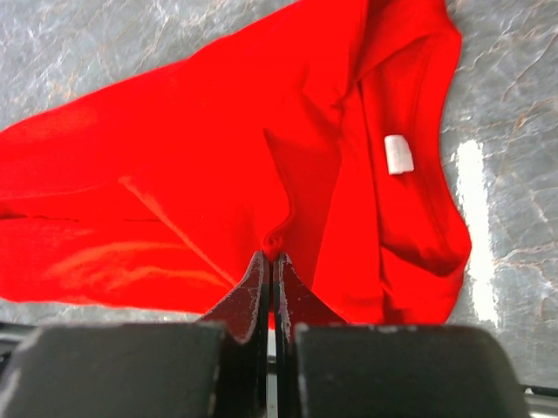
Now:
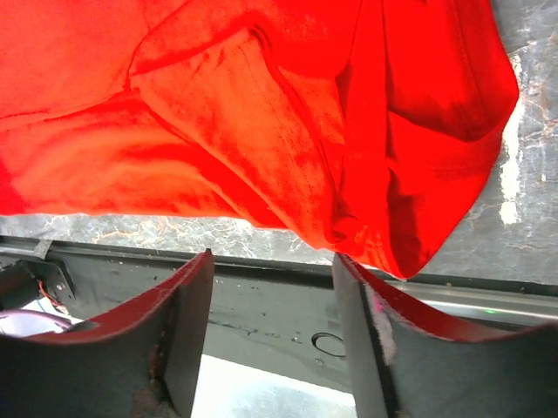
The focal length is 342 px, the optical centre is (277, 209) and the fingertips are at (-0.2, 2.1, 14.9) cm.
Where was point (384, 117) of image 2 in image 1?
[377, 250]
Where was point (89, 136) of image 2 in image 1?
[119, 239]
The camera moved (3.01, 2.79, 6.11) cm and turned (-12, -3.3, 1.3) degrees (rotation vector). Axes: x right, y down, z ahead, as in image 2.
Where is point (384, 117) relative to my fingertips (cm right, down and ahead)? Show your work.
Match in image 1: (377, 250)
Lens distortion: small
With the camera's turn undone = (377, 250) rotated by (12, 3.3, -1.3) degrees = (399, 176)
Shift in y = 176 − 117 = 59 px
Pixels from centre = 176 − 209 = -33 px
Depth = (focal length × move down − pixels from centre × move ahead) / shift = (342 × 2.79 − (-33) × 6.11) / 59 = (954.18 − (-201.63)) / 59 = 1155.81 / 59 = 19.6 cm
Right of the camera = (x − centre x) × depth / focal length = (384 − 277) × 19.6 / 342 = 6.1 cm
Down from the camera = (y − centre y) × depth / focal length = (117 − 209) × 19.6 / 342 = -5.3 cm
Offset = (right, down, depth) − fingertips = (6.1, -5.3, 19.6) − (-0.2, 2.1, 14.9) = (6.3, -7.4, 4.7) cm
Between the fingers? no
